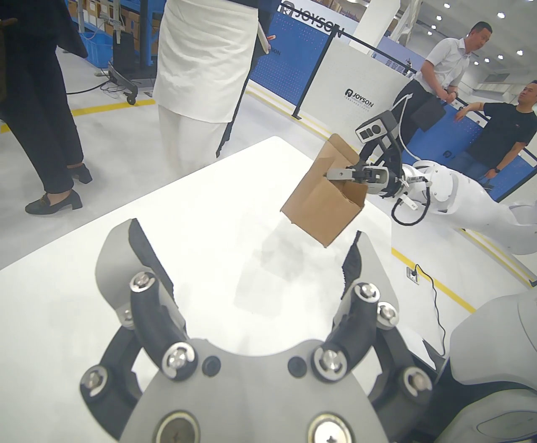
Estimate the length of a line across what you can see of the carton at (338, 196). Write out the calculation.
Physical size ≈ 10.4 cm
Edge pixels: (306, 173), (360, 211)
Apparent size = √((360 − 306)² + (211 − 173)²) = 66 px
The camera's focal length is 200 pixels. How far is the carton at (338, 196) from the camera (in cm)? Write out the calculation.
Depth = focal length × physical size ÷ apparent size = 200 × 10.4 ÷ 66 = 31.5 cm
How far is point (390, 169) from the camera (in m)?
0.39
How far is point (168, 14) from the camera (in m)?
0.43
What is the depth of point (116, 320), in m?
0.26
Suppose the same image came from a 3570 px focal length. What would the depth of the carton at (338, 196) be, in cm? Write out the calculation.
Depth = focal length × physical size ÷ apparent size = 3570 × 10.4 ÷ 66 = 562.5 cm
